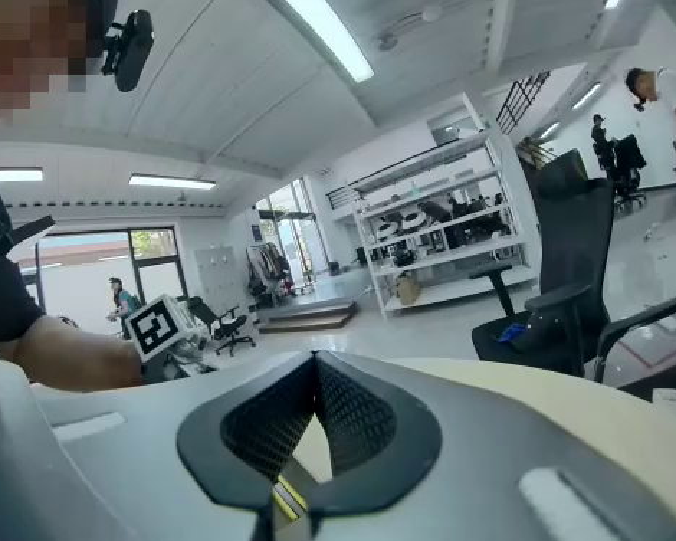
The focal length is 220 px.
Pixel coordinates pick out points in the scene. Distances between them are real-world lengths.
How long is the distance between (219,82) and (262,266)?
12.898ft

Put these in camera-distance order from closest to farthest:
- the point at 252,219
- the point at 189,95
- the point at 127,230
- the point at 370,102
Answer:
the point at 189,95 → the point at 370,102 → the point at 127,230 → the point at 252,219

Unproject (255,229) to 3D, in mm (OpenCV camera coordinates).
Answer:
(-1985, -971, 4915)

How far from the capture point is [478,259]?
3.467 meters

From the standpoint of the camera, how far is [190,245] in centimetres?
377.8

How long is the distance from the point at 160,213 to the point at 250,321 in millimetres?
2893

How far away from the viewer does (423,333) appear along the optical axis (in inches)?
89.81

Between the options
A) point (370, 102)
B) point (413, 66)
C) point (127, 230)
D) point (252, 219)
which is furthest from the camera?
point (252, 219)

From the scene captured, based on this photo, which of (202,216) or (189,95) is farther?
(202,216)

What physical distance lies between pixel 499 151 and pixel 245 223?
5221mm

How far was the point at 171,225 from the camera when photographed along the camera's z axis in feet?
11.759

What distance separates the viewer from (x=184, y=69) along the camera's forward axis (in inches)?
42.34

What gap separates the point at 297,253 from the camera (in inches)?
213.11

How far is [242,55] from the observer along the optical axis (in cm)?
119.1

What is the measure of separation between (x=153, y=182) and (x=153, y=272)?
2187 millimetres

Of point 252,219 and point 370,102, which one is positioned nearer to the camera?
point 370,102

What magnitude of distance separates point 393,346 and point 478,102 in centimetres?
325.8

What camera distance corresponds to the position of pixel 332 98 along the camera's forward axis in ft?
7.113

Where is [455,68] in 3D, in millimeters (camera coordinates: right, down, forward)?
(1610, -2540, 1969)

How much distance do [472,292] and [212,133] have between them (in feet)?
11.938

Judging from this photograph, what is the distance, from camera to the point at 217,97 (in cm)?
154.0

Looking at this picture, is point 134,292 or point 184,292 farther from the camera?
point 184,292

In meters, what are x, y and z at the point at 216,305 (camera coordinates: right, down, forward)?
(-2.251, 0.702, 3.697)
